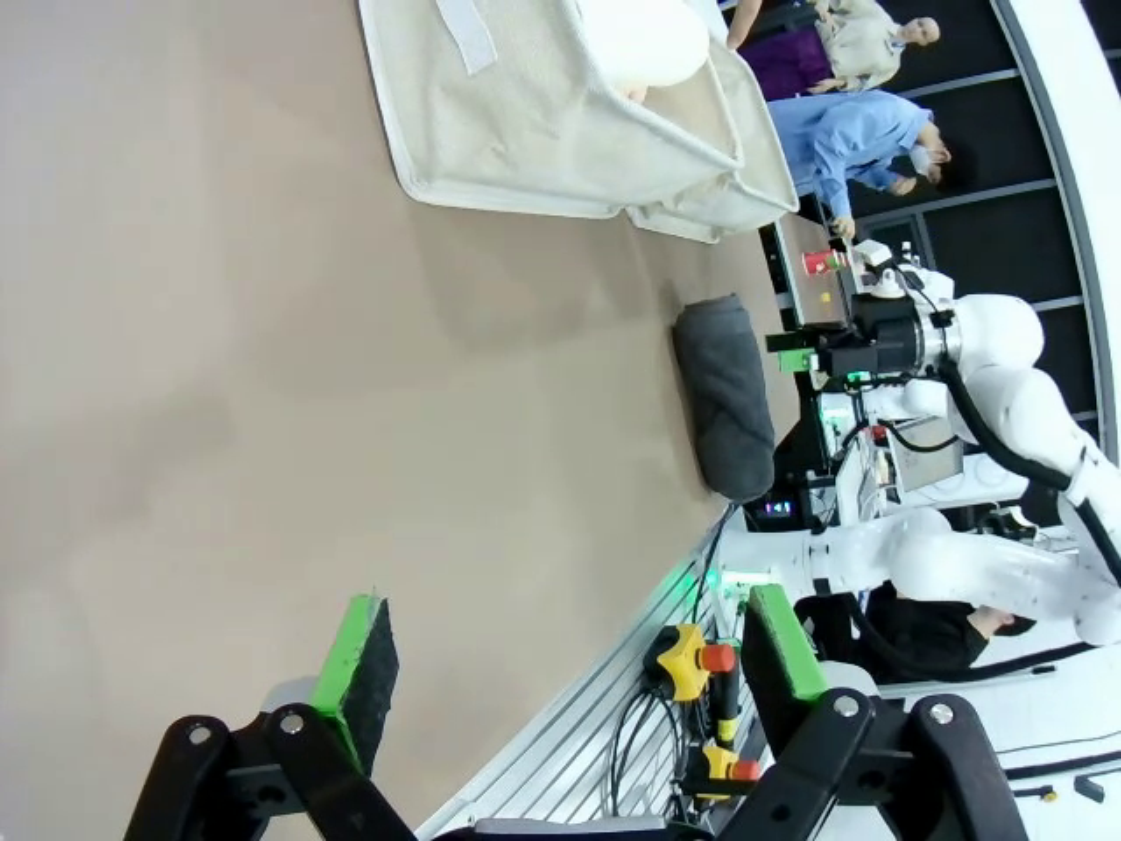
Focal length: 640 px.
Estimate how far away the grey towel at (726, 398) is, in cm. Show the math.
Actual size ~ 21.2 cm
Edge pixels: (706, 299), (747, 502)
Size in the image = sqrt((747 - 706)**2 + (502 - 299)**2) = 207 px
Distance = focal length * actual size / size in the image = 640 * 21.2 / 207 = 65.5 cm
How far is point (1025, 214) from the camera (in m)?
3.109
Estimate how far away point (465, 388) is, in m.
0.365
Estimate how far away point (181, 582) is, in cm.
20.7
